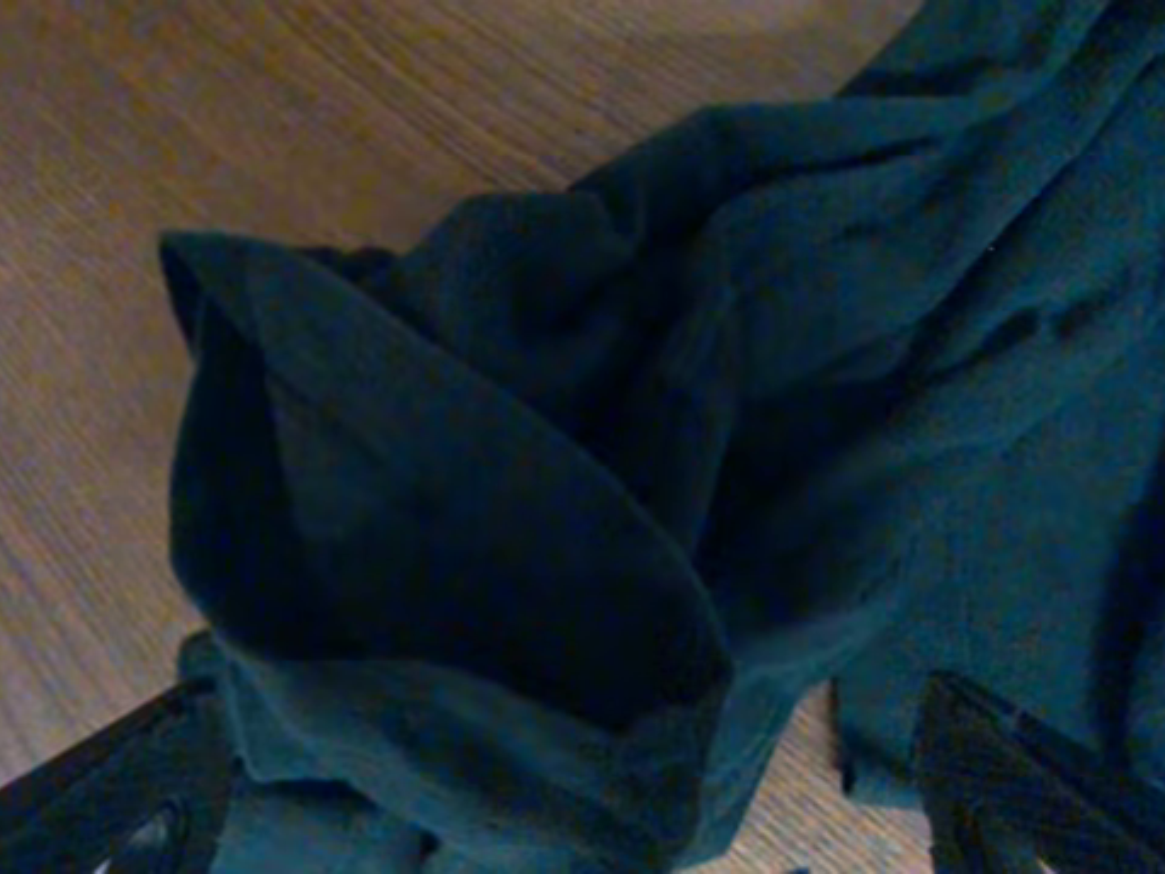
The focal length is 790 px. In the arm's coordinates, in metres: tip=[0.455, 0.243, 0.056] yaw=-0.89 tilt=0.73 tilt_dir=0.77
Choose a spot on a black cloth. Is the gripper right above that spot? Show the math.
Black cloth: at (843, 401)
Spot straight below the gripper: (596, 695)
Gap right in the image ≈ 0.050 m
Gap up in the image ≈ 0.056 m
Image right, in the arm's axes = (cos(yaw), sin(yaw)) = (cos(-0.89), sin(-0.89)) = (0.629, -0.777)
Image up, in the arm's axes = (-sin(yaw), cos(yaw)) = (0.777, 0.629)
Move = gap right × image right + gap up × image up = 0.050 × (0.629, -0.777) + 0.056 × (0.777, 0.629) = (0.075, -0.004) m
Goal = tip + move = (0.455, 0.243) + (0.075, -0.004) = (0.530, 0.239) m
Distance to move = √(0.075² + (-0.004)²) = 0.075 m
Lined up (within 0.02 m)? 0.075 ≥ 0.02, so no
